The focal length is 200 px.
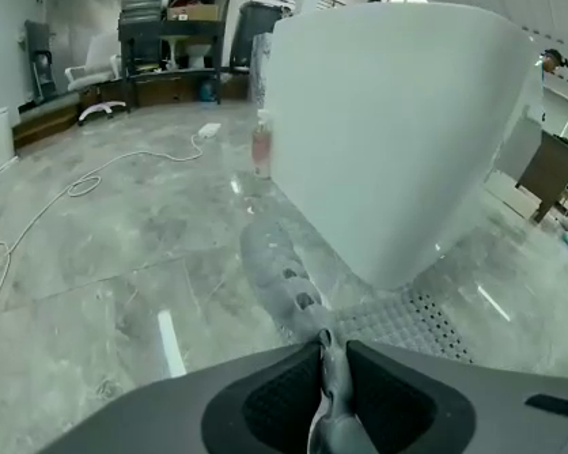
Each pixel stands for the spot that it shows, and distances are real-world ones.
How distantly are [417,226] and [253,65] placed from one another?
9.600 ft

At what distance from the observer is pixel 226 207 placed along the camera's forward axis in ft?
2.232

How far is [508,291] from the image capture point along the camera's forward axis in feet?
1.487

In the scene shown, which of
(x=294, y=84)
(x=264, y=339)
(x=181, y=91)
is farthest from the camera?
(x=181, y=91)

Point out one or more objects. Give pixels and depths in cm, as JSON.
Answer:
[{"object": "bathtub", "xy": [408, 133], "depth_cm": 29.1}, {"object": "bath mat", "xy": [416, 326], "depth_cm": 37.3}]

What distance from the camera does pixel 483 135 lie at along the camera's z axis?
8.49 inches

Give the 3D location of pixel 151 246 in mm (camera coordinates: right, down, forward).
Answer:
(-355, 47, 526)

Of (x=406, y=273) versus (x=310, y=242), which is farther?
(x=310, y=242)

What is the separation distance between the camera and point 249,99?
2.564 m

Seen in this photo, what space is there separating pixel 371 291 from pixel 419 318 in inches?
5.31

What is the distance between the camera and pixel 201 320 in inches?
15.18

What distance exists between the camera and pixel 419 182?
0.301 metres

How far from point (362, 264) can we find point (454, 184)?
277 millimetres

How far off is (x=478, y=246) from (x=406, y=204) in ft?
2.298

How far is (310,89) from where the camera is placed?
493 mm

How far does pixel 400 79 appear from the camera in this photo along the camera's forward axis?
27.4cm

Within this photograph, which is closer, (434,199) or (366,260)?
(434,199)

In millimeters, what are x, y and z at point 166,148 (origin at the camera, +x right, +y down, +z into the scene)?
(-634, -415, 1047)
